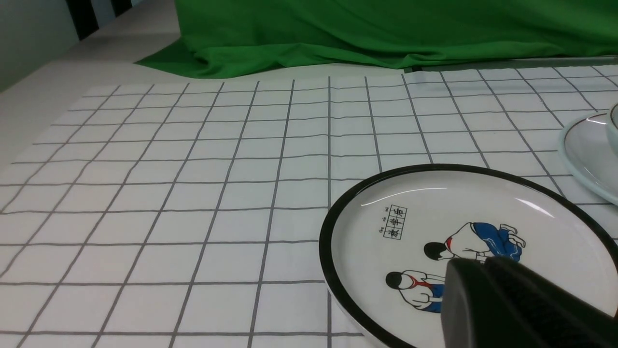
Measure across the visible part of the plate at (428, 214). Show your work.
Real span ≈ 18.6 cm
Edges: (324, 275), (599, 225)
Apparent span = √((599 − 324)² + (275 − 225)²) = 280 px
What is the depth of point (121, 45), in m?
0.731
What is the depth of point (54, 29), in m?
0.787
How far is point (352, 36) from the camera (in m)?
0.603
